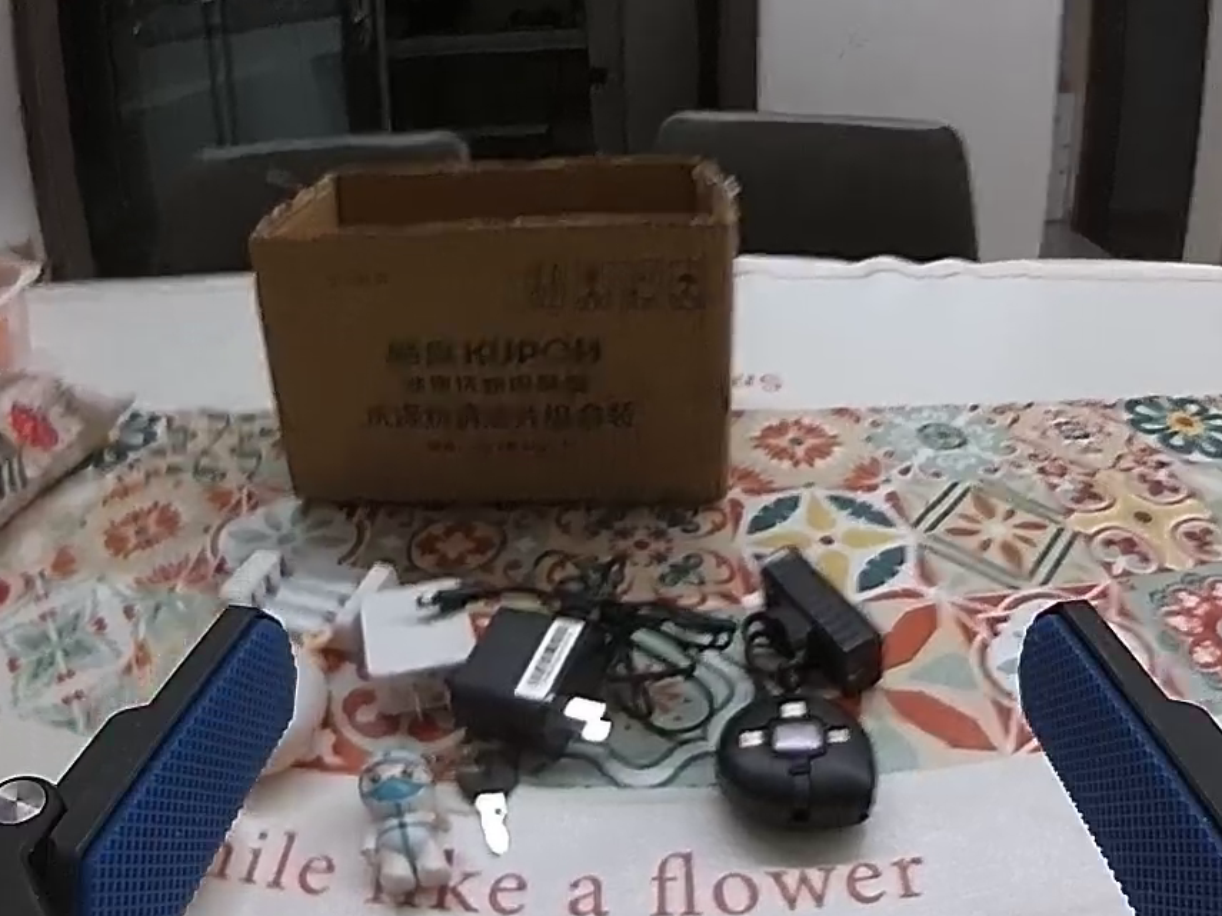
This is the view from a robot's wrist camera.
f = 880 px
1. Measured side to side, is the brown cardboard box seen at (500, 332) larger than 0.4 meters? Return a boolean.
false
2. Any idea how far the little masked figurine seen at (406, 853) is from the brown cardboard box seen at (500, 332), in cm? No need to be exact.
~23 centimeters
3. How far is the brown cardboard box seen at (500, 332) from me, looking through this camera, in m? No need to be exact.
~0.40 meters
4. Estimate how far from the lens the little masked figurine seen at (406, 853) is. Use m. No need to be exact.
~0.24 meters
